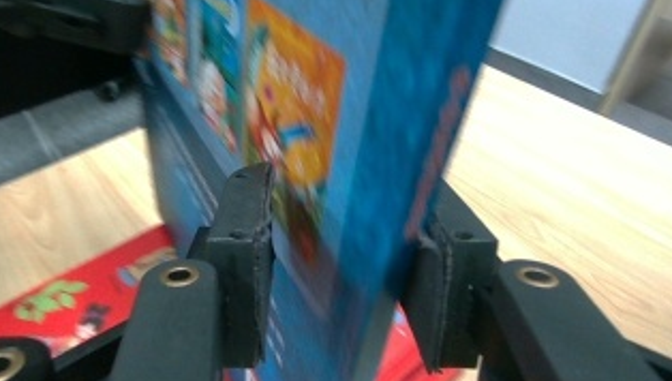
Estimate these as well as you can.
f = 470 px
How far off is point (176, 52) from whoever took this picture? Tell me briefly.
The camera is 17.8 cm from point (176, 52).

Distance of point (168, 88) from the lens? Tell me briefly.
Its depth is about 20.1 cm.

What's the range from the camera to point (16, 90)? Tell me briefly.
Somewhere near 134.3 cm.

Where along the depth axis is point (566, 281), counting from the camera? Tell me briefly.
Depth: 7.2 cm.

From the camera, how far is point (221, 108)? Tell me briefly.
Maybe 15.0 cm.

